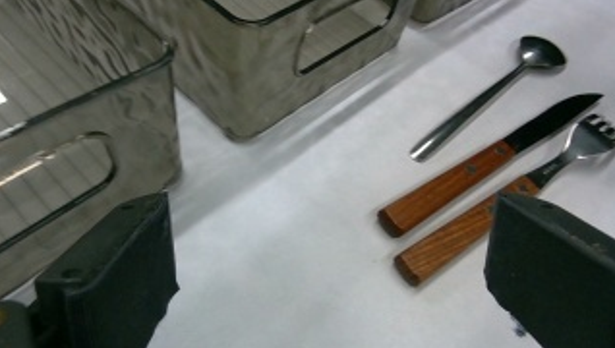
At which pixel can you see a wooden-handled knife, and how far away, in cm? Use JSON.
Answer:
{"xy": [476, 169], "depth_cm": 23.2}

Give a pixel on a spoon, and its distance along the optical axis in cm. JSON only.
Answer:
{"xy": [484, 97], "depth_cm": 27.8}

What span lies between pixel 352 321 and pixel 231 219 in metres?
0.073

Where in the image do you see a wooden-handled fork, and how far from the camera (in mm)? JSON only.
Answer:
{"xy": [463, 236], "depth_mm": 205}

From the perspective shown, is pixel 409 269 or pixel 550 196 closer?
pixel 409 269

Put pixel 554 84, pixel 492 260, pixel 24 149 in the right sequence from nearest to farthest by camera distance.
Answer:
1. pixel 492 260
2. pixel 24 149
3. pixel 554 84

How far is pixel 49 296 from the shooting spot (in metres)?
0.061

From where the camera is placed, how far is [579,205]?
24.2 centimetres

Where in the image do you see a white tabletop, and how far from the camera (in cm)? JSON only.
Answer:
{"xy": [275, 273], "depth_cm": 18.9}

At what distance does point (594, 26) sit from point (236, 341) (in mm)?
383

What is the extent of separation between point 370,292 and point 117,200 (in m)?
0.119

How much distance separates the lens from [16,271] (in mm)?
159

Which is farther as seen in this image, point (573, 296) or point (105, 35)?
point (105, 35)

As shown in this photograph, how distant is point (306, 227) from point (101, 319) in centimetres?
14.5

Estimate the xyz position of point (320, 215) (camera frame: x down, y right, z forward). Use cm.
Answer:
(2.1, 0.6, 21.0)

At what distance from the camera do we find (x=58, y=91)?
8.86 inches

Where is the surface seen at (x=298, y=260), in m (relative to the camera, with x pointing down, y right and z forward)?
(0.040, -0.004, 0.194)

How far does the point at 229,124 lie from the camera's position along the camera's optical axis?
22.2cm

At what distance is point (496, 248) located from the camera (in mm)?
93

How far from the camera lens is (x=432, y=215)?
0.221 m

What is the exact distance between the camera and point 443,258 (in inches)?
7.74
